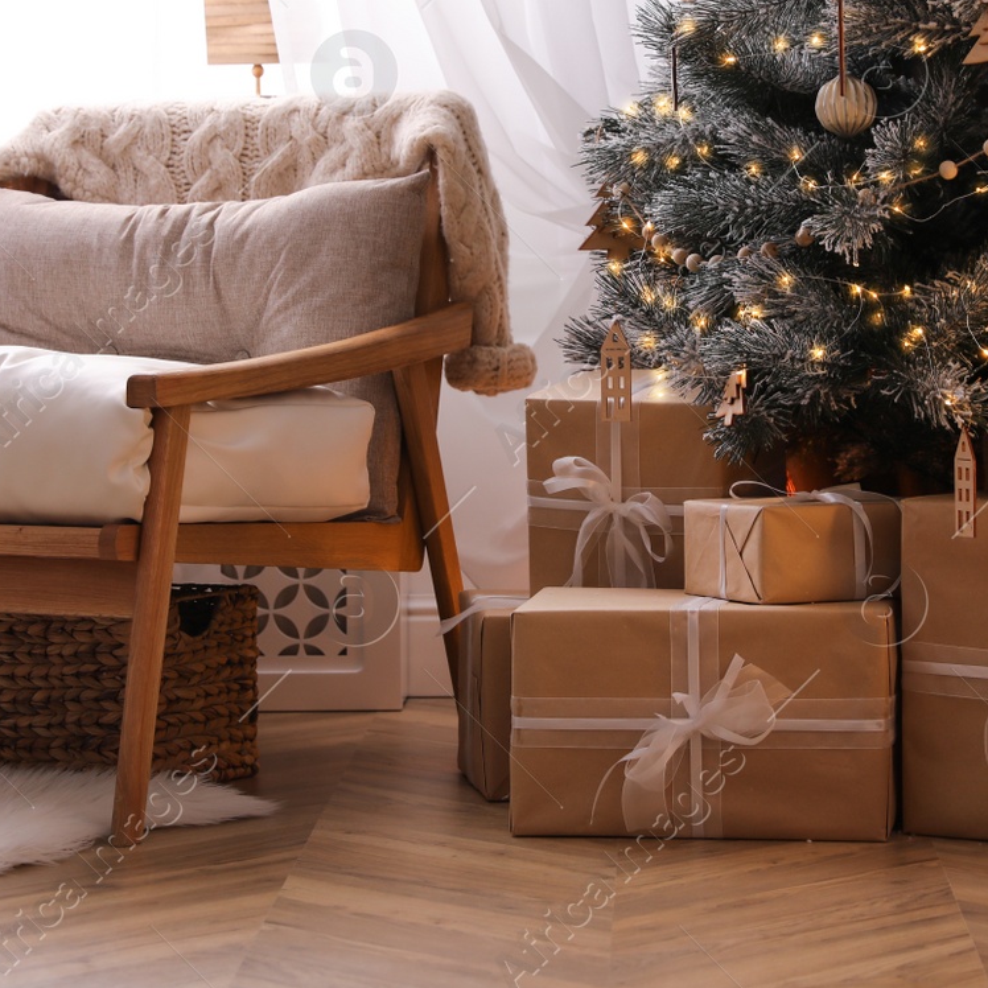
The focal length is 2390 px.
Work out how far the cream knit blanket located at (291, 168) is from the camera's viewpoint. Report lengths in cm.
277.4 cm
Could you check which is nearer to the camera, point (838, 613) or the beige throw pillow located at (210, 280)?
point (838, 613)
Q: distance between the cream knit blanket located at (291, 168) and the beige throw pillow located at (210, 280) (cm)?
18.6 cm
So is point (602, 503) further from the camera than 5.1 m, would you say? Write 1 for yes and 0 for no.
0
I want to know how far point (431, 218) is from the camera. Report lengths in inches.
105.1 in
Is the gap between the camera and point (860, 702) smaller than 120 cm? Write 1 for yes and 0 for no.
0
